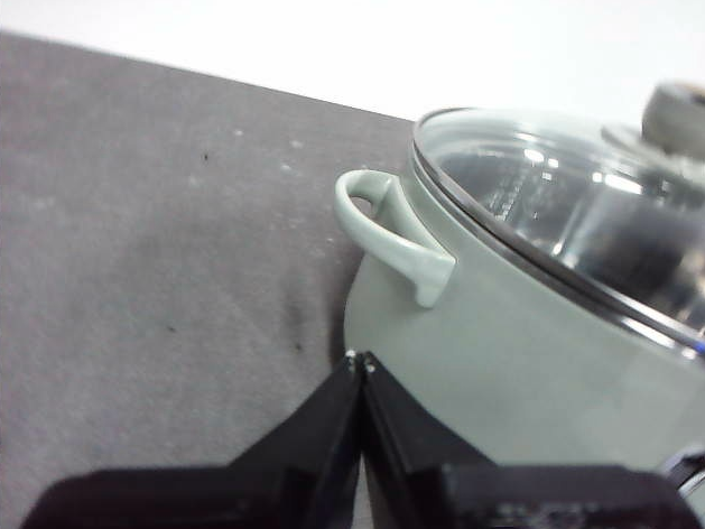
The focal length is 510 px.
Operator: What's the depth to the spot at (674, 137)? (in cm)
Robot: Roughly 22.1 centimeters.
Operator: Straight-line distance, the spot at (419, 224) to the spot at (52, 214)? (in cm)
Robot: Estimated: 27.4 centimeters.
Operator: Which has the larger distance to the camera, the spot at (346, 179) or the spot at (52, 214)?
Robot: I'd go with the spot at (52, 214).
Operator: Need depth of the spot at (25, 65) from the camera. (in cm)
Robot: It's roughly 56.1 centimeters from the lens.
